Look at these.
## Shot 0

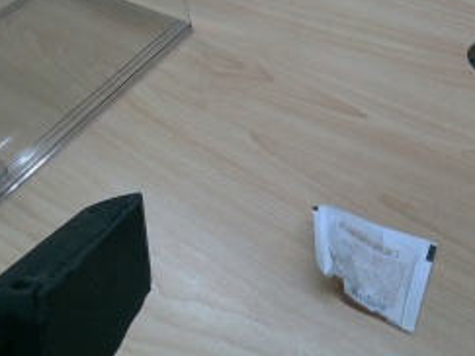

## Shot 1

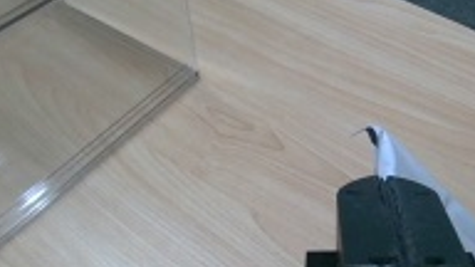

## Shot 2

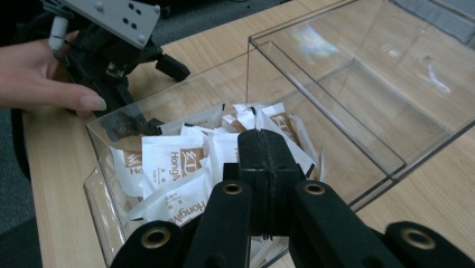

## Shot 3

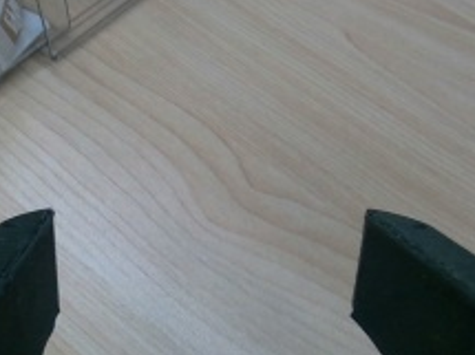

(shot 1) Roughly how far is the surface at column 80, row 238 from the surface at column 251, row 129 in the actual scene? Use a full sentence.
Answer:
Between the surface at column 80, row 238 and the surface at column 251, row 129, the distance is 0.121 m.
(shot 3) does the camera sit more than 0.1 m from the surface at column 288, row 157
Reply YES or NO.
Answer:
YES
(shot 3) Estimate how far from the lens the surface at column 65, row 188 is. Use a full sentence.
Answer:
The camera is separated from the surface at column 65, row 188 by 0.197 m.
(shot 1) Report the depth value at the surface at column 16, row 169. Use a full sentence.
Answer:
The depth of the surface at column 16, row 169 is 0.304 m.
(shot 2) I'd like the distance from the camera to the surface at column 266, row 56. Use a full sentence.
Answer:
The surface at column 266, row 56 lies at roughly 0.198 m from the camera.
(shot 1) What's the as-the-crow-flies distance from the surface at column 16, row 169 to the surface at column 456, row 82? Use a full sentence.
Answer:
The straight-line distance between the surface at column 16, row 169 and the surface at column 456, row 82 is 0.284 m.
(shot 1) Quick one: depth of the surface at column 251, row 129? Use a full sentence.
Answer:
The range from the camera to the surface at column 251, row 129 is 0.355 m.
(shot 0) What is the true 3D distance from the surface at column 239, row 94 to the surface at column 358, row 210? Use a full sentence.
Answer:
In the real scene, the surface at column 239, row 94 and the surface at column 358, row 210 are separated by 0.118 m, point to point.
